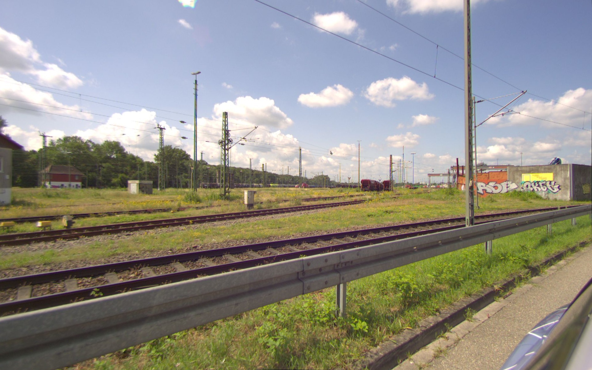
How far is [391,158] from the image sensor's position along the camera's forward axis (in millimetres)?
73693

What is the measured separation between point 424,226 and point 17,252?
540 inches

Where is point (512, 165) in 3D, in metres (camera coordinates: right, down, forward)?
(27.45, -1.89, 38.10)

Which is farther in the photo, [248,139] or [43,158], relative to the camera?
[43,158]

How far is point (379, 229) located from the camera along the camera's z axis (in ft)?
37.6

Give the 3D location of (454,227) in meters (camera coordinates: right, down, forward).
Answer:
(6.23, 1.69, 11.74)

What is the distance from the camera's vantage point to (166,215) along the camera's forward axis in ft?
55.5

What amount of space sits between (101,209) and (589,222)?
974 inches

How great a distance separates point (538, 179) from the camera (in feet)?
117

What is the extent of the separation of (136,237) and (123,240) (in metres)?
0.47

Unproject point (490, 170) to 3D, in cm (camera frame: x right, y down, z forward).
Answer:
(2614, -138, 4026)

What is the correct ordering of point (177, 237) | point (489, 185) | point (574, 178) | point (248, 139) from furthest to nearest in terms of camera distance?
point (489, 185) → point (574, 178) → point (248, 139) → point (177, 237)

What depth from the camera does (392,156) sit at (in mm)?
73678

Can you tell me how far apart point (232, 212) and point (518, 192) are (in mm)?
36453

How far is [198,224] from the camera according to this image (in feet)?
45.6

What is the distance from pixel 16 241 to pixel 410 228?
526 inches

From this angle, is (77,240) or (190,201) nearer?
(77,240)

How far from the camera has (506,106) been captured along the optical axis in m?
19.6

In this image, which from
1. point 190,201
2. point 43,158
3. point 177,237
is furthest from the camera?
point 43,158

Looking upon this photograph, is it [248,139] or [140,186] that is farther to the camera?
[140,186]

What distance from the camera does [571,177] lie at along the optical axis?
33.4 meters

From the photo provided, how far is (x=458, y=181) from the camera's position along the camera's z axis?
4556 centimetres

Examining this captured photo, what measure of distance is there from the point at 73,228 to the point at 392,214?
49.1ft
